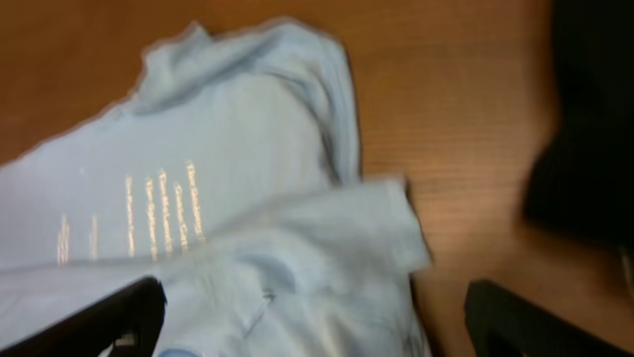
- In 3D, how far are the fingertips from the fabric at pixel (284, 258) (centimetres)?
- 15.5 centimetres.
